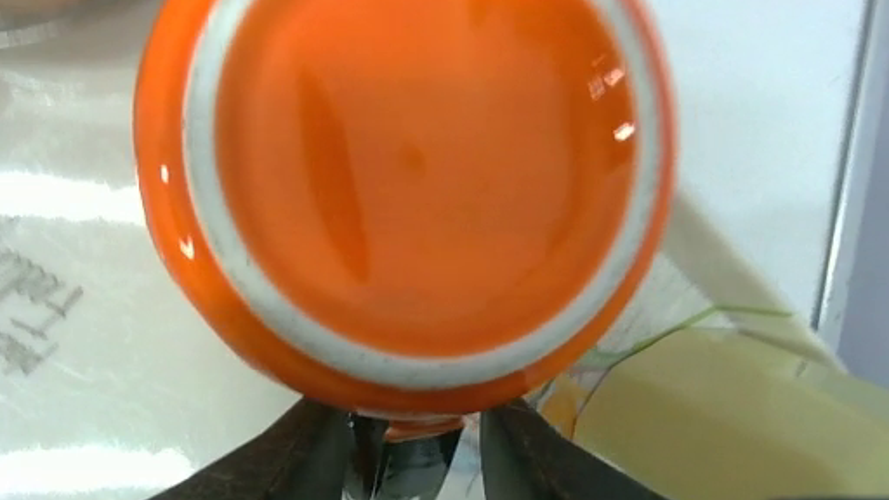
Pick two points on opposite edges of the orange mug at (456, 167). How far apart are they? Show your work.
Actual size ≈ 7.8 cm
Edges: (138, 167), (672, 167)
Apparent size = 672 - 138 = 534 px
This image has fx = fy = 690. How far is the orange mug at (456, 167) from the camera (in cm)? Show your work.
Depth = focal length * actual size / apparent size = 690 * 7.8 / 534 = 10.1 cm
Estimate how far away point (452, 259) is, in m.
0.098
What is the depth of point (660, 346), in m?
0.201
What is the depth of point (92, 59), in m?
0.158
